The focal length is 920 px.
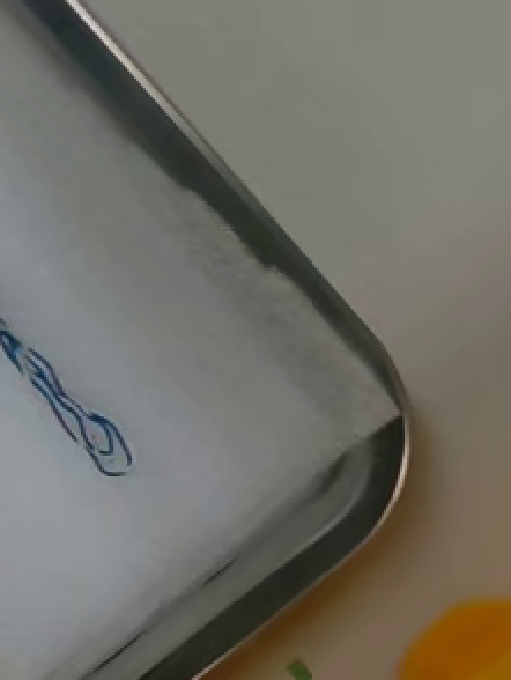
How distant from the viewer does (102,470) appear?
0.26m

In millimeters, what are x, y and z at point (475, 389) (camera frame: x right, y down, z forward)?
(60, 14, 256)

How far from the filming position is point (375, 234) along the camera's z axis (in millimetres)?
255

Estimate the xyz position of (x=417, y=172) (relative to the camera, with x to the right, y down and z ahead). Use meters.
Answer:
(0.042, -0.042, 0.253)

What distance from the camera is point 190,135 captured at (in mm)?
245

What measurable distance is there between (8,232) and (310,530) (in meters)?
0.12

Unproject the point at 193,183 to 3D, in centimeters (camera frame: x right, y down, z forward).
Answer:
(-1.7, -3.9, 24.5)

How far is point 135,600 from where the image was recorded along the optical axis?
26.2 centimetres

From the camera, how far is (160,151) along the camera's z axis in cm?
25.2

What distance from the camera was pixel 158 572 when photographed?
26.1cm

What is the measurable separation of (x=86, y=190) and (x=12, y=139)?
0.03m

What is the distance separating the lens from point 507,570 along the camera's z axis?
258mm

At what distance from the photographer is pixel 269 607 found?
0.768 ft

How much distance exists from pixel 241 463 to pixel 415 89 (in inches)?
4.24

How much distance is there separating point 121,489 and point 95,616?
0.04m

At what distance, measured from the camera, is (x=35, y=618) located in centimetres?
26.5

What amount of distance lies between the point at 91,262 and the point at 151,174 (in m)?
0.03

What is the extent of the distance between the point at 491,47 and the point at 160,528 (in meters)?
0.15
